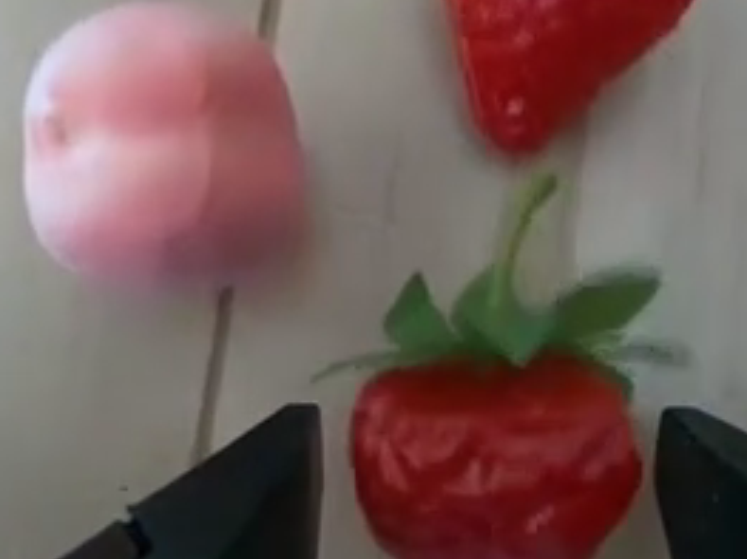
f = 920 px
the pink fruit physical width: 31 millimeters
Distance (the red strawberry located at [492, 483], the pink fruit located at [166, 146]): 50 millimeters
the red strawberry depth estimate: 88 millimeters
